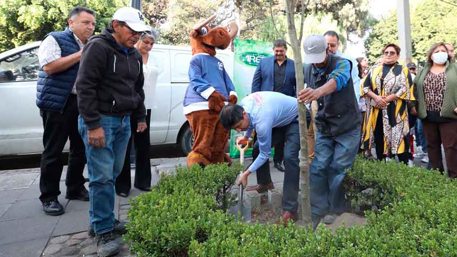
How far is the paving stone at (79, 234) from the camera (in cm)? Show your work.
Endpoints: (71, 237), (88, 234)
True size ≈ 14.8 cm
Size in pixels = sqrt((88 - 71)^2 + (237 - 234)^2) = 17 px
Focal length ≈ 330 px
Distance from the camera = focal length * true size / size in pixels = 330 * 14.8 / 17 = 287.3 cm
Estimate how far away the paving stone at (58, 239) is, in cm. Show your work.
Endpoints: (50, 242), (69, 237)
True size ≈ 16.5 cm
Size in pixels = sqrt((69 - 50)^2 + (242 - 237)^2) = 20 px
Distance from the camera = focal length * true size / size in pixels = 330 * 16.5 / 20 = 272.2 cm
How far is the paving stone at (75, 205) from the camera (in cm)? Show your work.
Endpoints: (65, 205), (88, 207)
True size ≈ 24.6 cm
Size in pixels = sqrt((88 - 65)^2 + (207 - 205)^2) = 23 px
Distance from the camera = focal length * true size / size in pixels = 330 * 24.6 / 23 = 353.0 cm
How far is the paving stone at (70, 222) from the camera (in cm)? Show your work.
Endpoints: (56, 225), (88, 220)
True size ≈ 31.0 cm
Size in pixels = sqrt((88 - 56)^2 + (225 - 220)^2) = 32 px
Distance from the camera = focal length * true size / size in pixels = 330 * 31.0 / 32 = 319.7 cm
